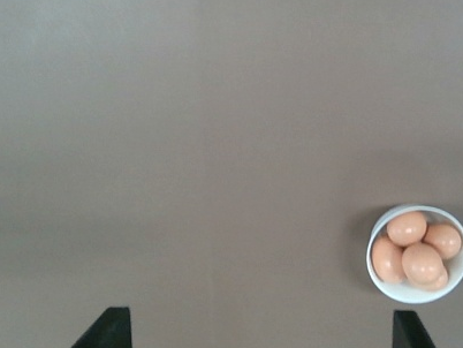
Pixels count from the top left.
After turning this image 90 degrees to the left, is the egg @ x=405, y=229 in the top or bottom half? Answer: top
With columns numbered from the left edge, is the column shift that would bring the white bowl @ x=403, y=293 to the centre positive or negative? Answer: negative
